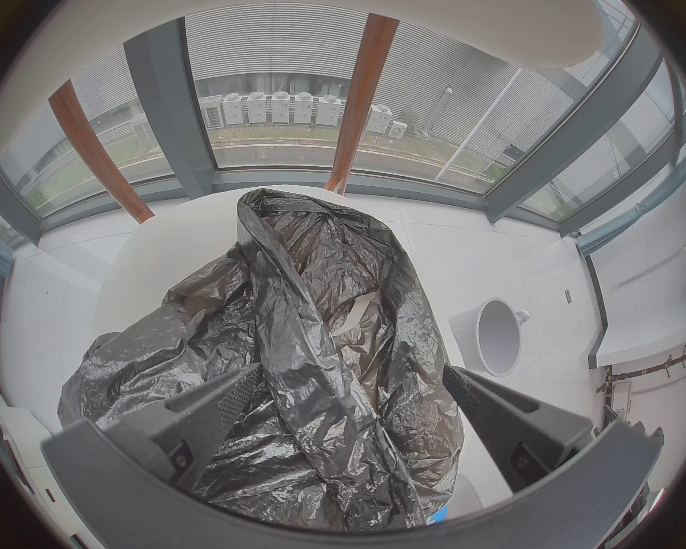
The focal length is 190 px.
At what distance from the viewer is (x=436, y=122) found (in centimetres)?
48.6

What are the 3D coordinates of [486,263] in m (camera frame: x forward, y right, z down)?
(0.797, 0.689, -0.053)

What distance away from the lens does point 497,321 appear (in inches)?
19.19

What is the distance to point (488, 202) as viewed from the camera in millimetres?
806

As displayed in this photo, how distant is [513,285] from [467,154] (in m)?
0.706

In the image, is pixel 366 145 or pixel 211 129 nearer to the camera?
pixel 211 129

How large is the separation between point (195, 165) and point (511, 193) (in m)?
1.235

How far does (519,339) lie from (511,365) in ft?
0.271

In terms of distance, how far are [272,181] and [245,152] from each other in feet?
0.429

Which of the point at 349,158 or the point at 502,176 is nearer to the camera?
the point at 349,158

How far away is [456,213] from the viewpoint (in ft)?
2.789

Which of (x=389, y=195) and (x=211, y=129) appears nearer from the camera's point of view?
(x=211, y=129)

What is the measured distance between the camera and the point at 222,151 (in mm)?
475

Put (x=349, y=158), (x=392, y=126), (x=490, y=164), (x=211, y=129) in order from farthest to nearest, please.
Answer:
(x=490, y=164), (x=392, y=126), (x=211, y=129), (x=349, y=158)

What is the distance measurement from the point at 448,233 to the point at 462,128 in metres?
0.438

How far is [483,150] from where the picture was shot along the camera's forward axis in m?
0.581

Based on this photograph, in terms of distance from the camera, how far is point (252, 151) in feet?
1.653

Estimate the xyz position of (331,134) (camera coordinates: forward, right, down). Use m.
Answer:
(0.509, -0.037, -0.427)

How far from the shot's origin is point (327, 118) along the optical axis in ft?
1.495

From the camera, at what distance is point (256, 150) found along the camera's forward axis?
1.654 ft

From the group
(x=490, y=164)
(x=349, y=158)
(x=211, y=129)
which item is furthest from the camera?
(x=490, y=164)

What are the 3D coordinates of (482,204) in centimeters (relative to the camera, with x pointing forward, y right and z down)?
(83.9, 72.7, -36.6)

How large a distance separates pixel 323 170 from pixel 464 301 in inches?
28.95
